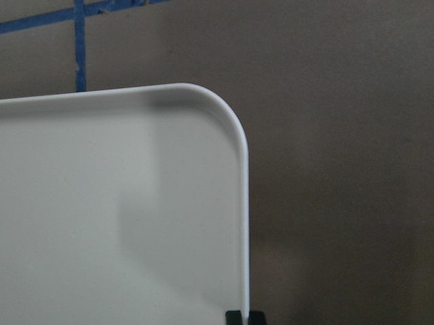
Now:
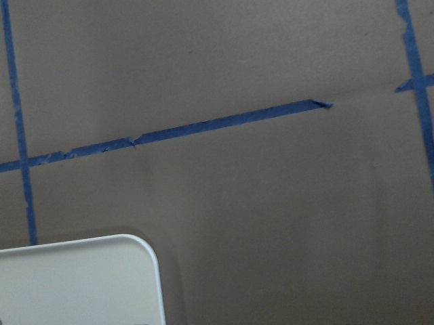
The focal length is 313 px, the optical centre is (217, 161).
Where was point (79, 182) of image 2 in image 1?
[147, 39]
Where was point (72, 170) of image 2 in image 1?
[141, 22]
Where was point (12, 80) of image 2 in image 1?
out of view
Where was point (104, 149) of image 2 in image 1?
out of view
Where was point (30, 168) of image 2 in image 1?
[86, 18]
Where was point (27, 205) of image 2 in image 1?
[77, 68]
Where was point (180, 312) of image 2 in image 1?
[269, 233]
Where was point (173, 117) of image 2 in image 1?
out of view
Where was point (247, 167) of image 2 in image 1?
[415, 23]
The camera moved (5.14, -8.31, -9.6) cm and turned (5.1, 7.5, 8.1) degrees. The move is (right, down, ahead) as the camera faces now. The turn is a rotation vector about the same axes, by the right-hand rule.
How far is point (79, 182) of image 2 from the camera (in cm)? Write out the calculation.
Match in image 1: (147, 39)
Lens distortion: small
With the camera's turn undone = (147, 39) rotated by (-5.1, -7.5, -8.1) degrees = (90, 80)
Shift in y = 80 − 182 = -102 px
Pixels from centre = 80 − 161 = -81 px
Depth = (focal length × move down − pixels from centre × move ahead) ÷ shift = (313 × (-8.31) − (-81) × (-9.6)) ÷ (-102) = (-2601.03 − 777.6) ÷ (-102) = -3378.63 ÷ (-102) = 33.1 cm
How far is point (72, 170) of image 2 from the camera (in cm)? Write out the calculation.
Match in image 1: (141, 22)
Lens distortion: small
With the camera's turn undone = (141, 22) rotated by (-5.1, -7.5, -8.1) degrees = (82, 64)
Shift in y = 64 − 170 = -106 px
Pixels from centre = 64 − 161 = -97 px
Depth = (focal length × move down − pixels from centre × move ahead) ÷ shift = (313 × (-8.31) − (-97) × (-9.6)) ÷ (-106) = (-2601.03 − 931.2) ÷ (-106) = -3532.23 ÷ (-106) = 33.3 cm
